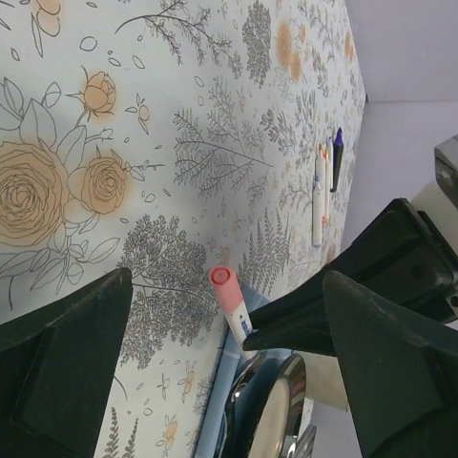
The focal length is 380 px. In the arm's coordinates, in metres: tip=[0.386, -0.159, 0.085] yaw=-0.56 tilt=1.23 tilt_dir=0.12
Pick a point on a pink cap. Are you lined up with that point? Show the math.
Pink cap: at (223, 279)
Where the gripper would land if it went straight down: (101, 256)
Gap right in the picture ≈ 0.020 m
Gap up in the picture ≈ -0.009 m
Picture right, in the arm's axes = (cos(yaw), sin(yaw)) = (cos(-0.56), sin(-0.56)) = (0.847, -0.531)
Picture up, in the arm's axes = (-sin(yaw), cos(yaw)) = (0.531, 0.847)
Move = gap right × picture right + gap up × picture up = 0.020 × (0.847, -0.531) + (-0.009) × (0.531, 0.847) = (0.012, -0.018) m
Target = tip + move = (0.386, -0.159) + (0.012, -0.018) = (0.398, -0.177) m
Distance to move = √(0.012² + (-0.018)²) = 0.022 m
Lined up (within 0.02 m)? 0.022 ≥ 0.02, so no
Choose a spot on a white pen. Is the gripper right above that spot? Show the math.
White pen: at (319, 169)
Where the gripper would land if it went straight down: (101, 256)
Gap right in the picture ≈ 0.385 m
Gap up in the picture ≈ 0.016 m
Picture right, in the arm's axes = (cos(yaw), sin(yaw)) = (cos(-0.56), sin(-0.56)) = (0.847, -0.531)
Picture up, in the arm's axes = (-sin(yaw), cos(yaw)) = (0.531, 0.847)
Move = gap right × picture right + gap up × picture up = 0.385 × (0.847, -0.531) + 0.016 × (0.531, 0.847) = (0.335, -0.191) m
Target = tip + move = (0.386, -0.159) + (0.335, -0.191) = (0.721, -0.350) m
Distance to move = √(0.335² + (-0.191)²) = 0.386 m
Lined up (within 0.02 m)? 0.386 ≥ 0.02, so no
